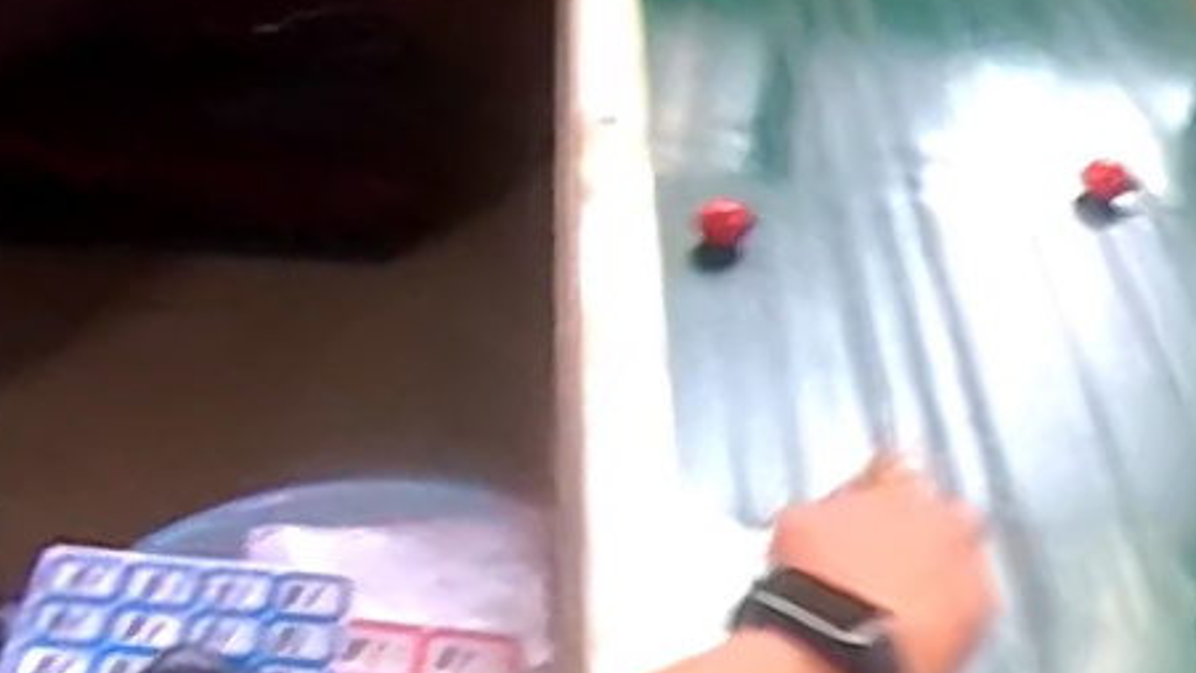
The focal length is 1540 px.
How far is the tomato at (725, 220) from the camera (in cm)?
73.4
